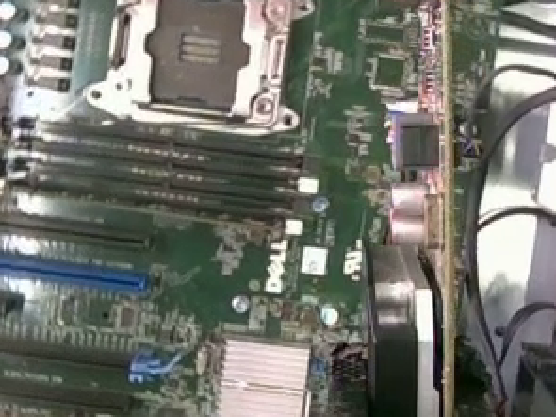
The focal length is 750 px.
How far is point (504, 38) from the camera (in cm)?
37.5
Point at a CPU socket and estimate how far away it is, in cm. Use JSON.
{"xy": [198, 59], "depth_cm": 35.9}
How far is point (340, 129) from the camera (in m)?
0.36
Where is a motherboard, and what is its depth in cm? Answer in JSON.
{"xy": [153, 121], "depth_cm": 35.9}
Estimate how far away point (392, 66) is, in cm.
36.4
